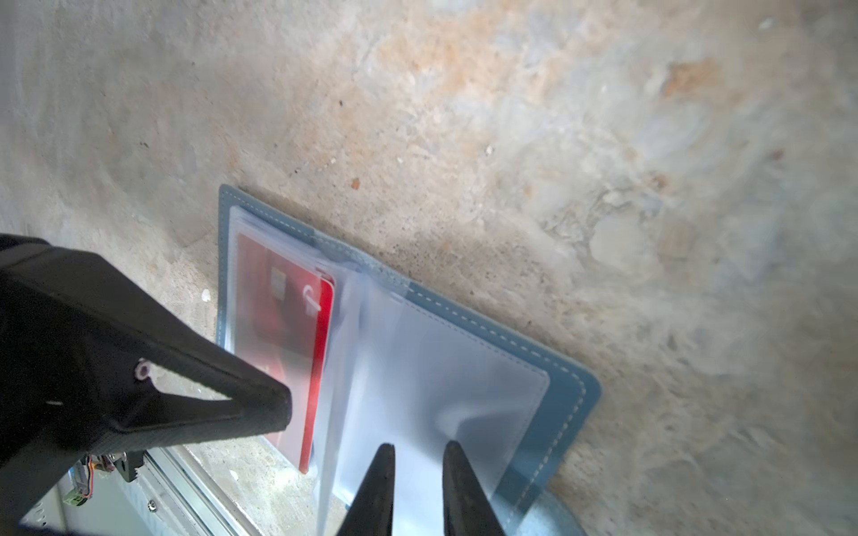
Would it be a mistake to say the red card seen at (323, 347) is farther from the camera than the open wallet seen at (575, 403)? no
If this photo were rotated 90 degrees clockwise, would the red card seen at (323, 347) be above or below the open wallet seen at (575, 403)? above
If a robot misplaced the red card seen at (323, 347) onto the open wallet seen at (575, 403)'s location, which direction in the image fixes it, right or left? left
